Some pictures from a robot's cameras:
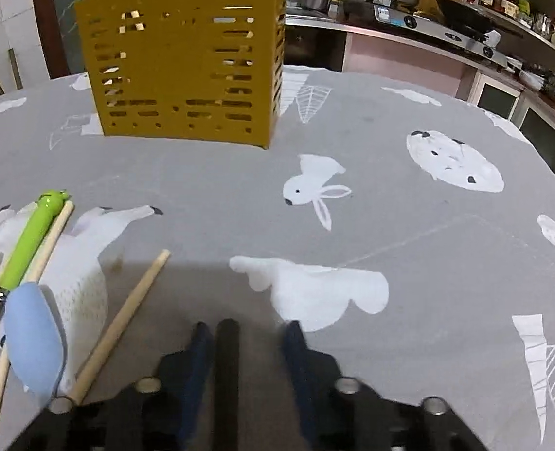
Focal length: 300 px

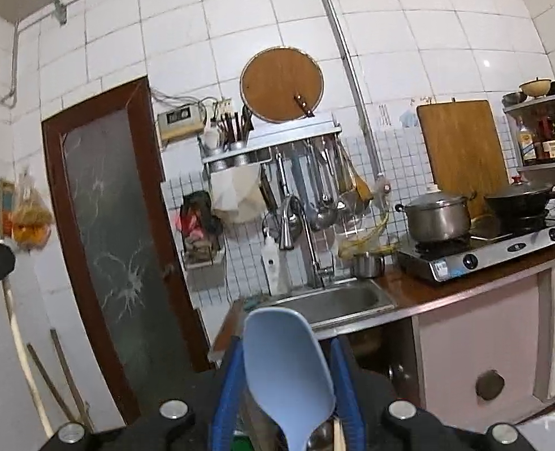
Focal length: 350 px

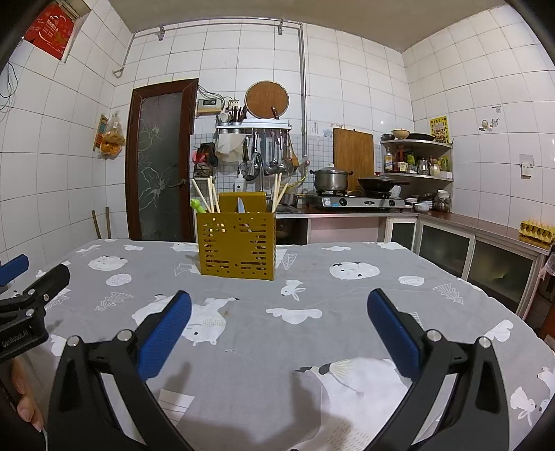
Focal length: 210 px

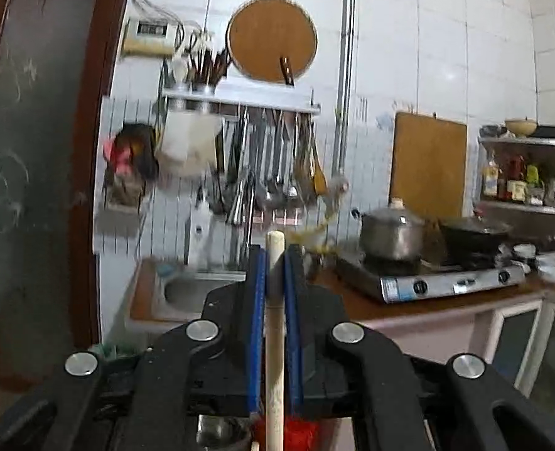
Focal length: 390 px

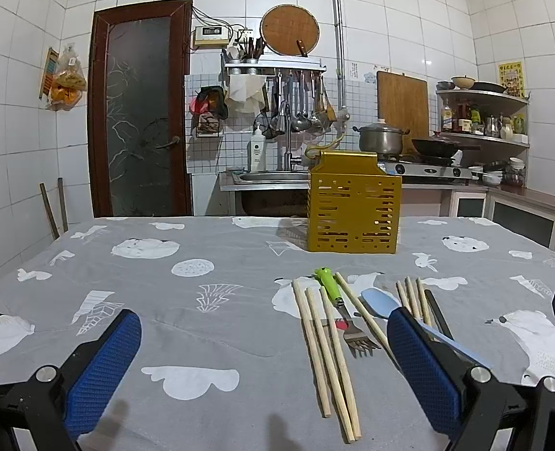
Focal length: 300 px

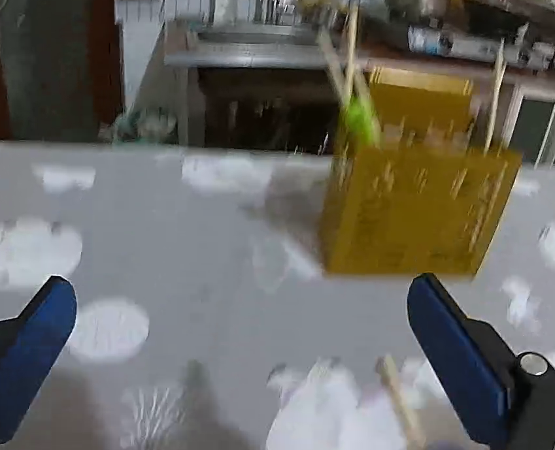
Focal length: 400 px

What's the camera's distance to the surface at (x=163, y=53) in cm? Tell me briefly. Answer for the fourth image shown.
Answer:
Roughly 128.2 cm from the viewpoint.
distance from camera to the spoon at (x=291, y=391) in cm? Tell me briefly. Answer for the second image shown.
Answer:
It's 10.5 cm away.
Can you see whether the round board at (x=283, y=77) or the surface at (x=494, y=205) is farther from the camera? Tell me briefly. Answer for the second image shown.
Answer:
The round board at (x=283, y=77), I'd say.
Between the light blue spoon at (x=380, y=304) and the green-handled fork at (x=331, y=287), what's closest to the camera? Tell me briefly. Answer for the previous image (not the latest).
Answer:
Should be the light blue spoon.
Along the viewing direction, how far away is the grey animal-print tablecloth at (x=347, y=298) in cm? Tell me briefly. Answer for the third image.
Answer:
That's 32.6 cm.
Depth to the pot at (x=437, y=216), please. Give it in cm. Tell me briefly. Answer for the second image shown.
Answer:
112.2 cm, roughly.
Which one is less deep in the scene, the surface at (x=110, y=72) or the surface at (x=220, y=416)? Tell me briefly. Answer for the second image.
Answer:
The surface at (x=220, y=416) is closest.
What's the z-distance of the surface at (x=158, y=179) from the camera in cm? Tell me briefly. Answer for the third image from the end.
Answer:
140.0 cm or so.
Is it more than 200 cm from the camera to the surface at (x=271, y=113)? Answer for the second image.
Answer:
No.
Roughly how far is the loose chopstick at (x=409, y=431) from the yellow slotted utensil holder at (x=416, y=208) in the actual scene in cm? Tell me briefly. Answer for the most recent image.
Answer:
Around 16.9 cm.
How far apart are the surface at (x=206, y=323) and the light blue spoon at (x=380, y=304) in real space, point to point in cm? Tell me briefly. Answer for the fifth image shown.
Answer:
Straight line: 18.6 cm.
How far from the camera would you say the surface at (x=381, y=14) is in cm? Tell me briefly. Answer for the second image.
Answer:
Depth: 146.7 cm.
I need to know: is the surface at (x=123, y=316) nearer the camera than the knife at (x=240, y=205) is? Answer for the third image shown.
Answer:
Yes.
